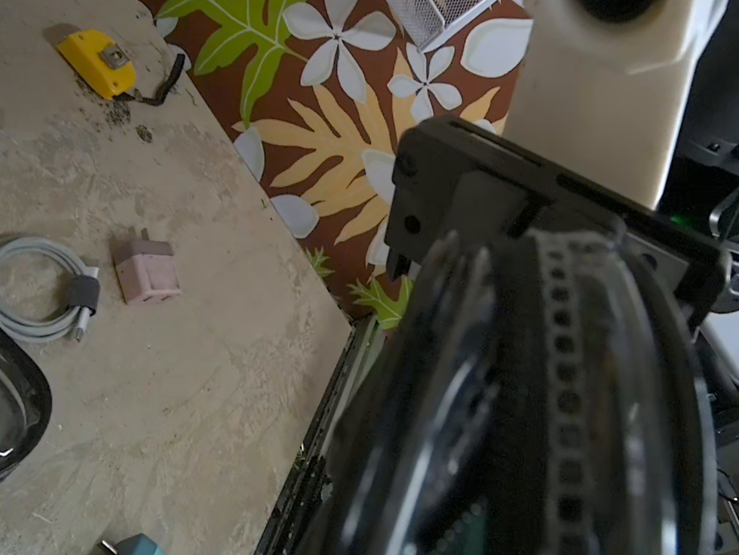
**Question:** Can you tell how far the spot at pixel x=67, y=271 is from the camera (inches)?
**Answer:** 16.0

**Question:** Check whether the distance from the camera to the spot at pixel x=378, y=196 exceeds 47 inches. Answer yes or no.
**Answer:** no

**Question:** What's the camera depth reading for the spot at pixel x=243, y=526 (inches)?
**Answer:** 17.8

